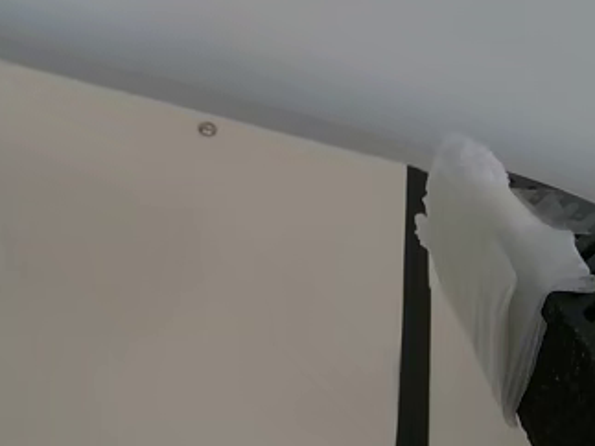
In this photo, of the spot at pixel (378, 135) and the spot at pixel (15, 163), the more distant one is the spot at pixel (378, 135).
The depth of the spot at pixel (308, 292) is 48 cm.
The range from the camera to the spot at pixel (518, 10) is 52 cm.
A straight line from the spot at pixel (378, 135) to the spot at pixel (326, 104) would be 5 cm long.
